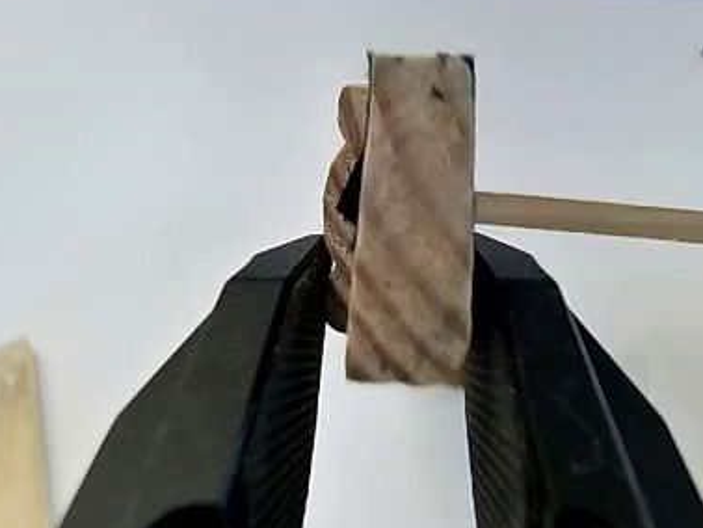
I'd like the distance from the camera to the leg at (x=410, y=171). 7.7 cm.
